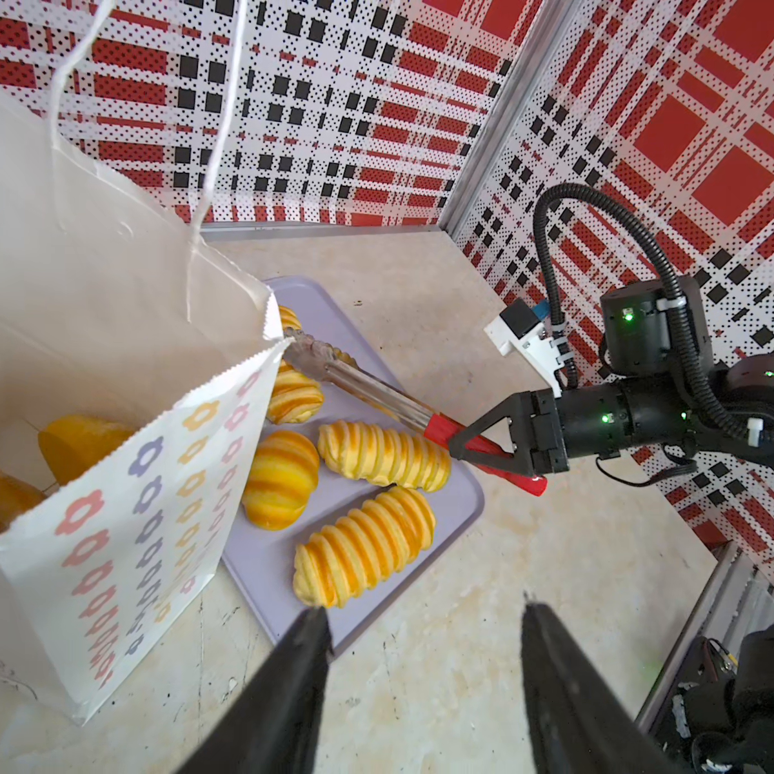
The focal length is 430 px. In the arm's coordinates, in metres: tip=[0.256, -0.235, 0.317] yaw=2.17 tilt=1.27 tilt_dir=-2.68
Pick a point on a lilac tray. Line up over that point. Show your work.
Lilac tray: pixel (258, 555)
Going straight down, the gripper lands at: (238, 772)
Offset right in the picture ≈ -0.021 m (as if seen from straight overhead; perspective puts the point's pixel right of the landing spot)
Offset up in the picture ≈ 0.134 m
Picture right, in the arm's axes = (cos(yaw), sin(yaw)) = (cos(2.17), sin(2.17)) = (-0.564, 0.826)
Picture up, in the arm's axes = (-sin(yaw), cos(yaw)) = (-0.826, -0.564)
Move = offset right × picture right + offset up × picture up = -0.021 × (-0.564, 0.826) + 0.134 × (-0.826, -0.564) = (-0.099, -0.093) m
Target = tip + move = (0.256, -0.235) + (-0.099, -0.093) = (0.157, -0.328) m
Distance to move = √((-0.099)² + (-0.093)²) = 0.136 m
Lined up already (within 0.02 m)? 0.136 ≥ 0.02, so no
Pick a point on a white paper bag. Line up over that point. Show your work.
White paper bag: pixel (5, 297)
Going straight down, the gripper lands at: (238, 772)
Offset right in the picture ≈ -0.213 m
Offset up in the picture ≈ 0.199 m
Picture right, in the arm's axes = (cos(yaw), sin(yaw)) = (cos(2.17), sin(2.17)) = (-0.564, 0.826)
Picture up, in the arm's axes = (-sin(yaw), cos(yaw)) = (-0.826, -0.564)
Move = offset right × picture right + offset up × picture up = -0.213 × (-0.564, 0.826) + 0.199 × (-0.826, -0.564) = (-0.044, -0.288) m
Target = tip + move = (0.256, -0.235) + (-0.044, -0.288) = (0.212, -0.523) m
Distance to move = √((-0.044)² + (-0.288)²) = 0.291 m
Lined up already (within 0.02 m)? 0.291 ≥ 0.02, so no
